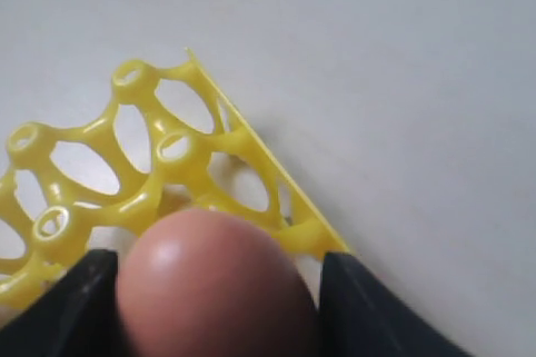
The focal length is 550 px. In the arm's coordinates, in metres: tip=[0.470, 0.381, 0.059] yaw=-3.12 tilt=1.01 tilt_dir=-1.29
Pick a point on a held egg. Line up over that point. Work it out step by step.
Held egg: at (210, 317)
Spot straight below the gripper: (222, 289)
Offset right in the picture ≈ 0.005 m (measured in the arm's xy plane; from this camera angle, the point appears left of the landing spot)
Offset up in the picture ≈ -0.012 m
Picture right, in the arm's axes = (cos(yaw), sin(yaw)) = (cos(-3.12), sin(-3.12)) = (-1.000, -0.022)
Picture up, in the arm's axes = (-sin(yaw), cos(yaw)) = (0.022, -1.000)
Move = offset right × picture right + offset up × picture up = 0.005 × (-1.000, -0.022) + (-0.012) × (0.022, -1.000) = (-0.005, 0.012) m
New position = tip + move = (0.470, 0.381) + (-0.005, 0.012) = (0.465, 0.393) m
Length of the move = √((-0.005)² + 0.012²) = 0.013 m
Lined up to begin with (within 0.02 m)? 0.013 < 0.02, so yes
